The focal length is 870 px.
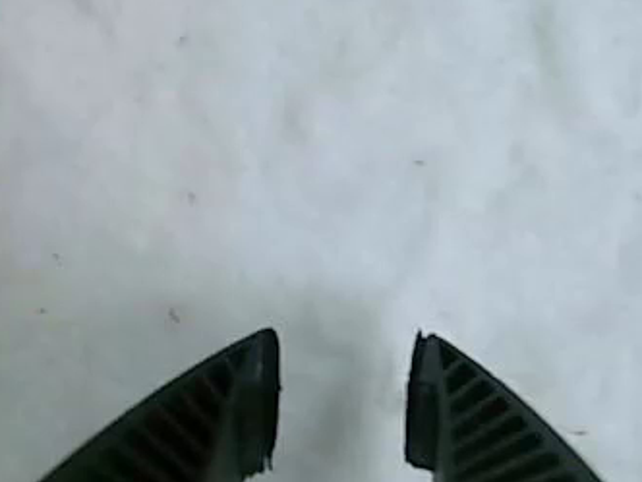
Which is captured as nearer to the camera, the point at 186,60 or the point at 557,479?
the point at 557,479

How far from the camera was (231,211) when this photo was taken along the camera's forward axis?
190mm

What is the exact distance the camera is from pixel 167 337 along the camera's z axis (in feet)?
0.61

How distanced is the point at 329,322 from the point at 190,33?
7.0 cm

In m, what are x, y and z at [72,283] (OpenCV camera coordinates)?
(-0.053, 0.009, 0.187)

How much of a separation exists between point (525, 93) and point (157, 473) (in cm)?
13.1

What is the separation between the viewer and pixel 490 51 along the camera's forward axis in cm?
20.0

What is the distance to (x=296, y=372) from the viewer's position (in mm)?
187

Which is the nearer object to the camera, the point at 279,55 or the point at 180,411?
the point at 180,411

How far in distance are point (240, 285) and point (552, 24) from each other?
9.3 cm

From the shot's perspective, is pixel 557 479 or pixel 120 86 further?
pixel 120 86

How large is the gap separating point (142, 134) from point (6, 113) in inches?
1.14

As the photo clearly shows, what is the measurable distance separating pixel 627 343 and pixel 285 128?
0.09 m

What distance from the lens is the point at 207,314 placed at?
18.8cm

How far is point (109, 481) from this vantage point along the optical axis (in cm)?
10.1

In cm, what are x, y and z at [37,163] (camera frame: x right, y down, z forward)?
(-6.1, -1.7, 19.0)

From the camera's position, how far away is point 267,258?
0.19 meters

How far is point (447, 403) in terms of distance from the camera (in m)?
0.12

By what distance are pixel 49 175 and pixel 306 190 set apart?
5.5 centimetres

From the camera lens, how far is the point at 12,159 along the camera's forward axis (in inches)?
7.45

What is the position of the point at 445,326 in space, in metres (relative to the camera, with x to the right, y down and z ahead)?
(0.027, 0.019, 0.191)
